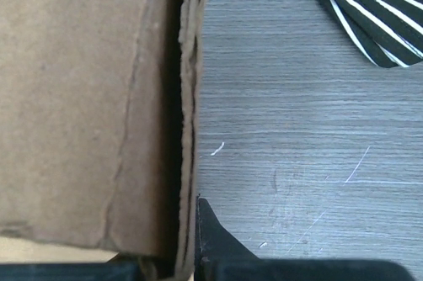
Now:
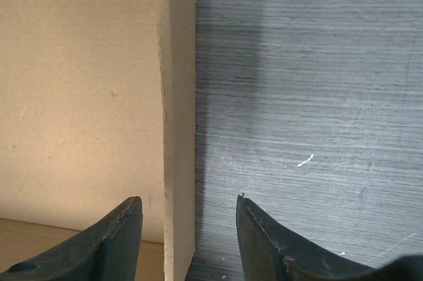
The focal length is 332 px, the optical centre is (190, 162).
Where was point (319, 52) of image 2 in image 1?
[217, 52]
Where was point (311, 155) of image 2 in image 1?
[222, 143]
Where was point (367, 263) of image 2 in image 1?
[289, 252]
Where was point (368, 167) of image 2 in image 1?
[272, 150]
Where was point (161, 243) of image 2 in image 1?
hidden
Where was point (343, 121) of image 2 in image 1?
[244, 109]
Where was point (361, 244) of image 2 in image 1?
[280, 231]
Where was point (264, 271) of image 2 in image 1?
on the gripper
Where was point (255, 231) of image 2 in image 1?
on the gripper
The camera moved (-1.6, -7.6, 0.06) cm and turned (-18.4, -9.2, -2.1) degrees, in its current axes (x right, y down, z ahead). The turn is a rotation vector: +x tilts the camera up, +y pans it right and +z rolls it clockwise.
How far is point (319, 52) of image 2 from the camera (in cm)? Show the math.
Match in image 1: (217, 52)
Lens distortion: small
With the camera's turn undone = (217, 52) rotated by (18.4, 9.2, 2.1) degrees = (290, -90)
Disparity in y = -90 − 52 = -142 px
Pixels from centre = -90 − 162 = -252 px
Depth = (focal length × move down − pixels from centre × move ahead) ÷ disparity = (332 × (-7.6) − (-252) × 0.06) ÷ (-142) = (-2523.2 − (-15.12)) ÷ (-142) = -2508.08 ÷ (-142) = 17.7 cm
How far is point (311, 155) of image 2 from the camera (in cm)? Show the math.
Match in image 1: (222, 143)
Lens distortion: small
With the camera's turn undone = (222, 143) rotated by (18.4, 9.2, 2.1) degrees = (285, 30)
Disparity in y = 30 − 155 = -125 px
Pixels from centre = 30 − 162 = -132 px
Depth = (focal length × move down − pixels from centre × move ahead) ÷ disparity = (332 × (-7.6) − (-132) × 0.06) ÷ (-125) = (-2523.2 − (-7.92)) ÷ (-125) = -2515.28 ÷ (-125) = 20.1 cm
